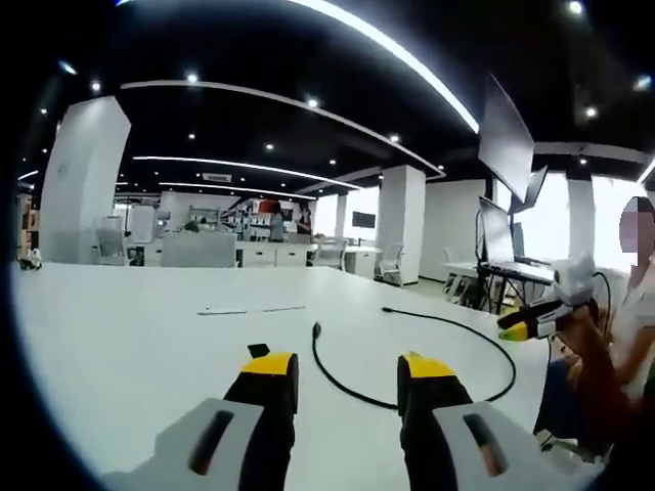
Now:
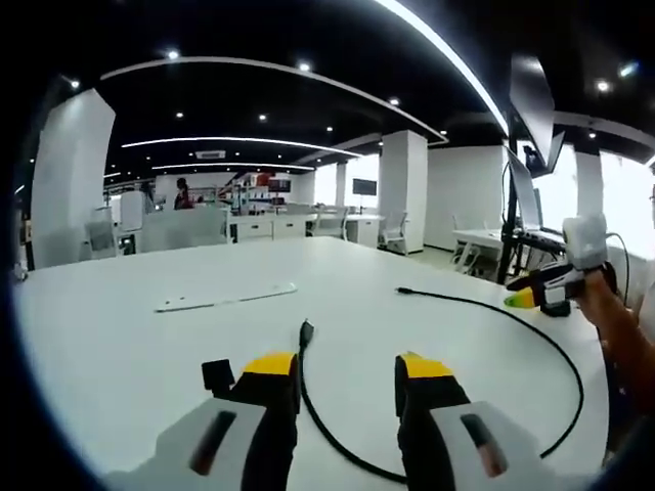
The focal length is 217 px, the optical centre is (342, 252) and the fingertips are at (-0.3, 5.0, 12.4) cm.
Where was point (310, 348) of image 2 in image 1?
[318, 344]
